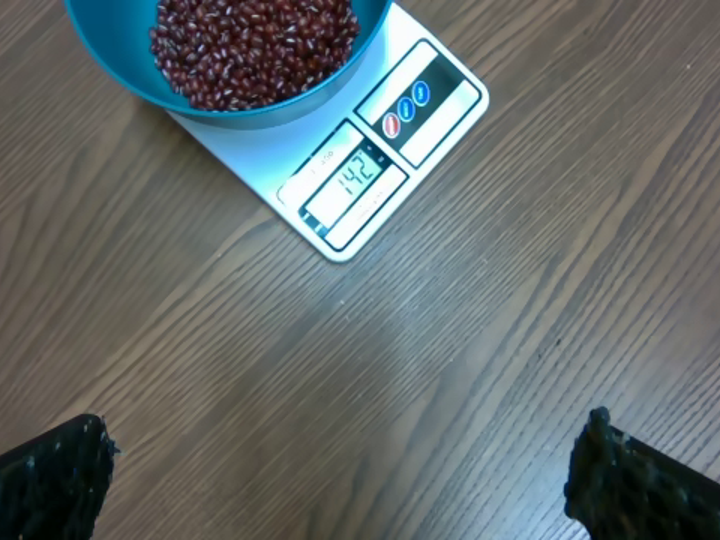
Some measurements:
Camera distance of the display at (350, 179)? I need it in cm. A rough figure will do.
31
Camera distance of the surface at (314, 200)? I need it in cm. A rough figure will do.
31
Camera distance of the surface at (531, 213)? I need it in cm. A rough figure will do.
33
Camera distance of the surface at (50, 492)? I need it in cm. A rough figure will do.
8
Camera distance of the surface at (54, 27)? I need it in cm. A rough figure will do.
34
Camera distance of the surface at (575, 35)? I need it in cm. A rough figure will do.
34
